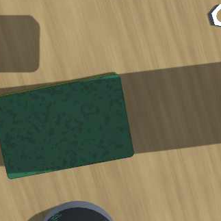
estimated depth of the spot at (27, 208) - 0.362 meters.
true distance the sponge at (62, 125) to the spot at (195, 162) - 0.121 meters.
the sponge at (62, 125) camera distance - 0.327 meters.
the spot at (216, 109) distance from lens - 0.361 meters.
the spot at (124, 14) ↔ the spot at (216, 109) distance - 0.109 meters.
